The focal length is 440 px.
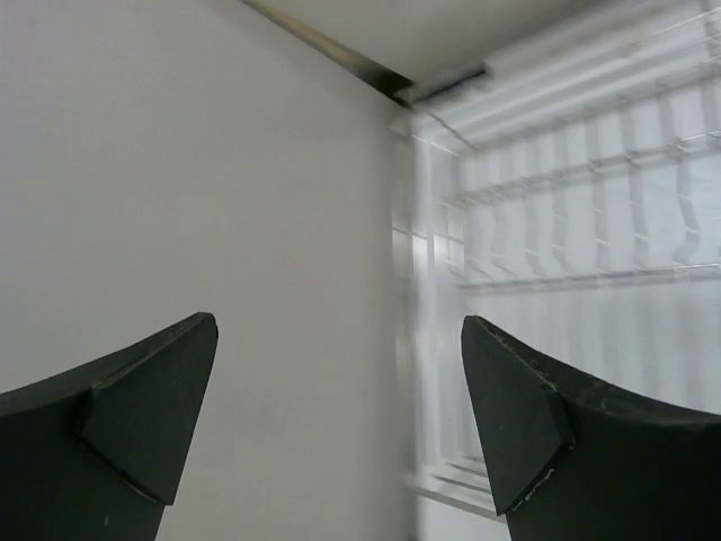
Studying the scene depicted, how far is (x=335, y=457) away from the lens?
0.531m

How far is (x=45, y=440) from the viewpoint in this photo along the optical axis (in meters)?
0.070

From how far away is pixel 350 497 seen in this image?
54.5 cm

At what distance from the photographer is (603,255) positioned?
43.2 centimetres

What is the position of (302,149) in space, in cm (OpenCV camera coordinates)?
(-5.8, -14.7, 52.0)

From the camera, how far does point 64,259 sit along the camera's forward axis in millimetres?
343

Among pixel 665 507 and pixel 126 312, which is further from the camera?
pixel 126 312

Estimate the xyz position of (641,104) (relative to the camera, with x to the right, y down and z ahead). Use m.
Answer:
(0.276, -0.163, 0.417)

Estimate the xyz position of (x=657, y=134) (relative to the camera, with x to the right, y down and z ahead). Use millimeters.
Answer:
(284, -130, 406)

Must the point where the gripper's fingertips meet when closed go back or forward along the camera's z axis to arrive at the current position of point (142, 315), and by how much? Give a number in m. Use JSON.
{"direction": "forward", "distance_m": 0.232}

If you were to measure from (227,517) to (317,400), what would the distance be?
0.150 meters

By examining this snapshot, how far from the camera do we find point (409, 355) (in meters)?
0.593

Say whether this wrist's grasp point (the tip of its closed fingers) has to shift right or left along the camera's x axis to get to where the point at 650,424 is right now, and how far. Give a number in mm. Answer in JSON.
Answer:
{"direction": "right", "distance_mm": 43}

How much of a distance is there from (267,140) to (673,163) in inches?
15.61

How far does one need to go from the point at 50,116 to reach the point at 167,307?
6.94 inches

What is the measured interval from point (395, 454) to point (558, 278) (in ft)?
1.051

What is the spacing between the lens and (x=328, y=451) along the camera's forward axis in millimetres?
524

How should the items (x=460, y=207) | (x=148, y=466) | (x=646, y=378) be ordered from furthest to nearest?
(x=460, y=207) > (x=646, y=378) > (x=148, y=466)

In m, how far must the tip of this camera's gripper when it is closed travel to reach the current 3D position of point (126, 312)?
0.291

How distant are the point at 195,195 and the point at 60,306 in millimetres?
151

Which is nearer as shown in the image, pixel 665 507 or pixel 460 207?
pixel 665 507

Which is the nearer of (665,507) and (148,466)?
(665,507)

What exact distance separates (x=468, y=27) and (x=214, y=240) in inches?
15.00

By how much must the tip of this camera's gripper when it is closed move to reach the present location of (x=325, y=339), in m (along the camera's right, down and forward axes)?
(-0.027, 0.061, 0.379)

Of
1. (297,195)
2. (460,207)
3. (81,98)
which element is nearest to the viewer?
(81,98)

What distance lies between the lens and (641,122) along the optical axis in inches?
16.39

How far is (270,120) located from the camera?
0.490 metres
